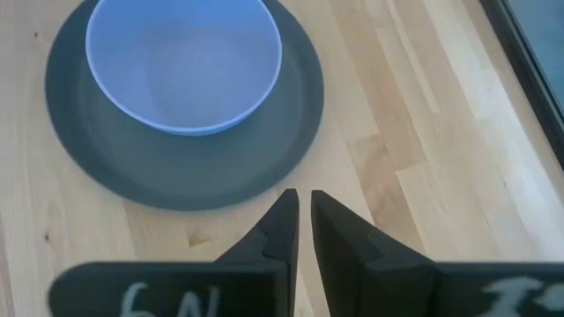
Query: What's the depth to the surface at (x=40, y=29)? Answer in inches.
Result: 11.3 inches.
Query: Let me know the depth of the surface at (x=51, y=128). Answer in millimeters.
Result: 267 millimeters.
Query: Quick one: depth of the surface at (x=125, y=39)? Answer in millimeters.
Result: 254 millimeters.
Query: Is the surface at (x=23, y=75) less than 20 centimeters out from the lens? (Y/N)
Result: N.
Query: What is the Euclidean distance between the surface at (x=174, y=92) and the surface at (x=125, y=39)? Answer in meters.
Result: 0.062 meters.
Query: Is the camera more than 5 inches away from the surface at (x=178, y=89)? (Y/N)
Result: Y.
